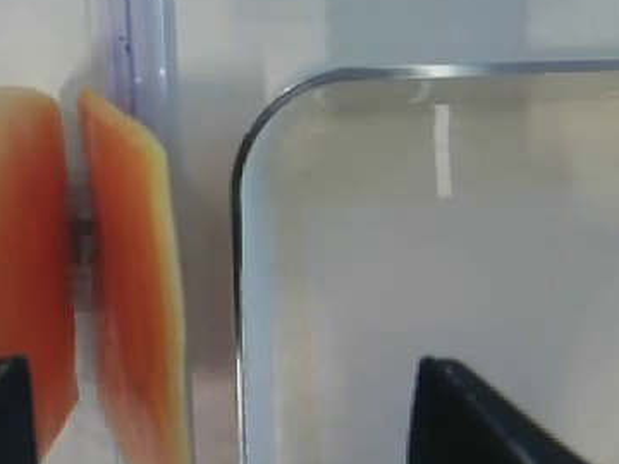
If the gripper moves 6.5 centimeters in the direction it points, is it still short of the tray at x=549, y=225, or not? True or false? true
In order to align with the tray at x=549, y=225, should the arm translate left or right? right
